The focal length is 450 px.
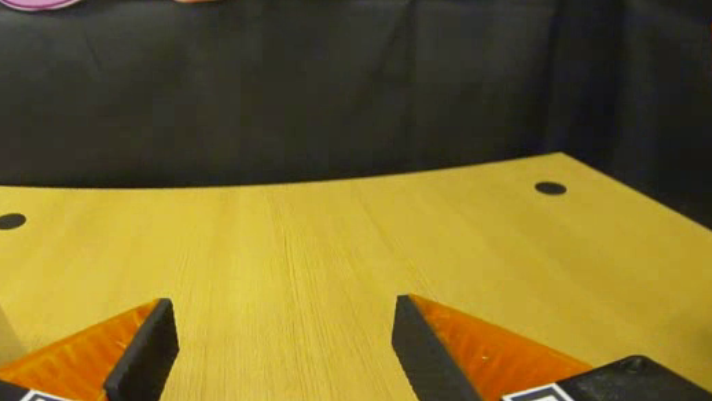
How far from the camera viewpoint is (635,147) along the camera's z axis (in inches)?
29.44

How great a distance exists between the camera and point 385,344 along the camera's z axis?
0.36 meters

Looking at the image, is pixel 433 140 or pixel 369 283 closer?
pixel 369 283

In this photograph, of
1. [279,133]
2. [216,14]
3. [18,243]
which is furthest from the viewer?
[279,133]

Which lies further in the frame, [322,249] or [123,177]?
[123,177]

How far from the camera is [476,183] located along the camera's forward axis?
0.68m

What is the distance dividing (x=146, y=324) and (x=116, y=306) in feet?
0.99

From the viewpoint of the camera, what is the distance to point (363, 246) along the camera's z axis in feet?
1.71

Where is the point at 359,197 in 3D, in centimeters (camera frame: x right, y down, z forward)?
(0.5, -0.5, 64.7)

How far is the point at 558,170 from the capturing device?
70.9 centimetres

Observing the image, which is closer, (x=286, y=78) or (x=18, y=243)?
(x=18, y=243)

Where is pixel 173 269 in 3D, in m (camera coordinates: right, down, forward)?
(-0.194, 0.096, 0.449)

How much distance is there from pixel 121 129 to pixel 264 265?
410 mm

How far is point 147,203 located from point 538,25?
0.78 m

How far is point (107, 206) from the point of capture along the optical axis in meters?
0.57

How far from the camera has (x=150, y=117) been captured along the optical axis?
66.2 cm

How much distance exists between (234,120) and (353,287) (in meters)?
0.42

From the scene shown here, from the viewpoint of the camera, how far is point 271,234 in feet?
1.78

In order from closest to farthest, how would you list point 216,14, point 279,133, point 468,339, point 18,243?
1. point 468,339
2. point 18,243
3. point 216,14
4. point 279,133

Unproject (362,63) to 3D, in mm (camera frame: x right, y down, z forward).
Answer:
(14, -261, 705)

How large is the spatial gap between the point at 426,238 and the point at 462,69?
0.41 m

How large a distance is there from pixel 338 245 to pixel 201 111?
36.5 centimetres

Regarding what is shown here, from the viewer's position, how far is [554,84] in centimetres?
76.9
